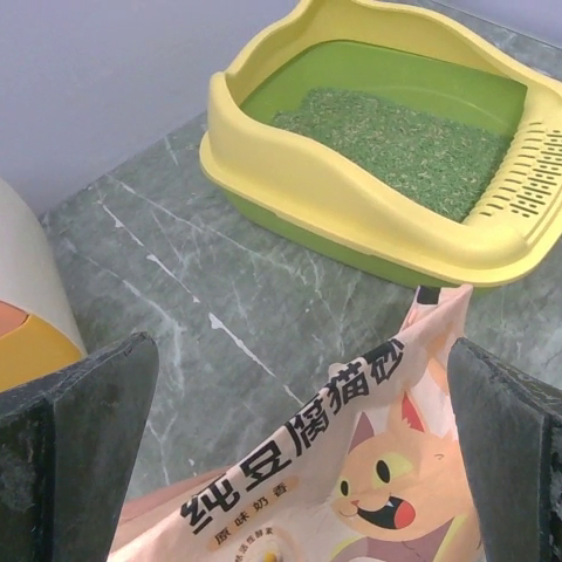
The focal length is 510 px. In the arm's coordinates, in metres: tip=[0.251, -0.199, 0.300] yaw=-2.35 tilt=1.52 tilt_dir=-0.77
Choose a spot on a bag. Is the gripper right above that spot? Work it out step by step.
Bag: pixel (345, 492)
Where the gripper would land: (342, 495)
Gap right in the image ≈ 0.003 m
Gap up in the image ≈ 0.001 m
Image right, in the arm's axes = (cos(yaw), sin(yaw)) = (cos(-2.35), sin(-2.35)) = (-0.703, -0.711)
Image up, in the arm's axes = (-sin(yaw), cos(yaw)) = (0.711, -0.703)
Move = gap right · image right + gap up · image up = 0.003 · (-0.703, -0.711) + 0.001 · (0.711, -0.703) = (-0.001, -0.003) m
Target = tip + move = (0.251, -0.199) + (-0.001, -0.003) = (0.250, -0.202) m
Distance to move = √((-0.001)² + (-0.003)²) = 0.003 m
Lined up (within 0.02 m)? 0.003 < 0.02, so yes
